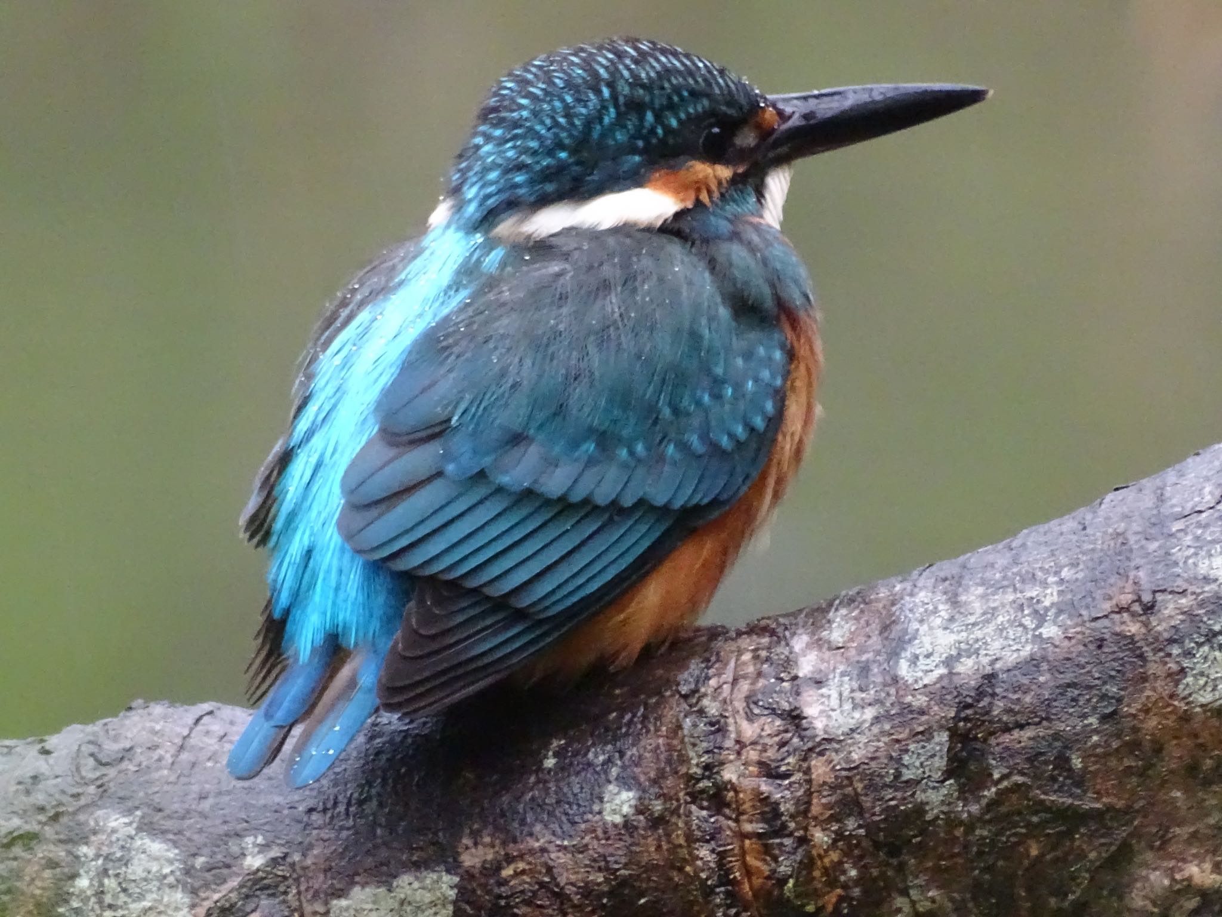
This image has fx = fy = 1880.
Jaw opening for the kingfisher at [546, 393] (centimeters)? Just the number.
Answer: 6.7
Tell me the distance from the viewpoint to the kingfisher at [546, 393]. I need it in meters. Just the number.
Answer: 0.266
